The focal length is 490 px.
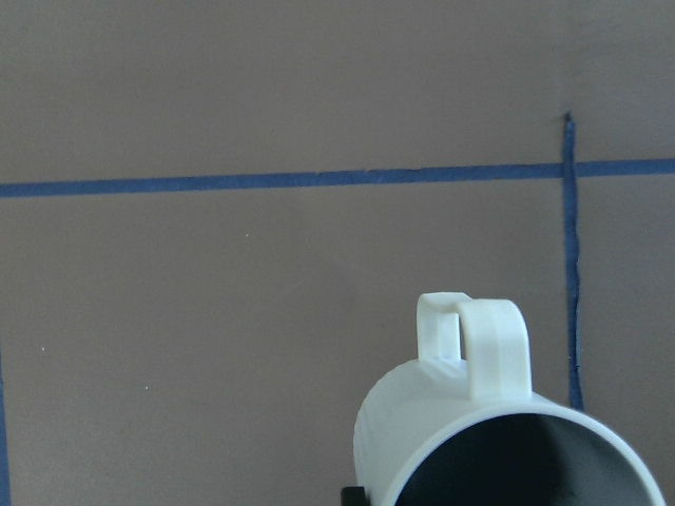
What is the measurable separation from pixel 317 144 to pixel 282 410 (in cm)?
18.2

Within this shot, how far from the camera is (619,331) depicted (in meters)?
0.325

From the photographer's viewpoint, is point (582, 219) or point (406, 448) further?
point (582, 219)

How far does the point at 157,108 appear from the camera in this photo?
1.092ft

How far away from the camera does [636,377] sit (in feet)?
1.068

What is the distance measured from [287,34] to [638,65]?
0.231 meters

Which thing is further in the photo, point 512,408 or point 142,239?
point 142,239

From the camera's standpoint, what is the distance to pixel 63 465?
344 mm

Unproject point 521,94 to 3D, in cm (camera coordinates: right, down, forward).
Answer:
(12.0, -10.6, 32.2)

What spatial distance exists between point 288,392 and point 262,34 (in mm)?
243

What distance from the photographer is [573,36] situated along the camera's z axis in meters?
0.319

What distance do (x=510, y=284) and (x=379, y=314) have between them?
9.0 cm

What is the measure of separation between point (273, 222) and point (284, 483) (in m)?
0.179

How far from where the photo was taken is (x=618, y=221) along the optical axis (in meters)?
0.322

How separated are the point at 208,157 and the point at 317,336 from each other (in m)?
0.143

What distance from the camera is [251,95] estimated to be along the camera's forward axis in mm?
330

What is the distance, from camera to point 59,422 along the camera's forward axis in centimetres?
34.4

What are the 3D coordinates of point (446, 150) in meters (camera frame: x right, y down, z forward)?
(0.072, -0.070, 0.325)

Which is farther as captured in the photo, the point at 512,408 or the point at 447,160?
the point at 447,160

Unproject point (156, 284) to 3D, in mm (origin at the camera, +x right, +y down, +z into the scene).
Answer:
(-125, 19, 337)

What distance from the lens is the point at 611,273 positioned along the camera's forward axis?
0.324m
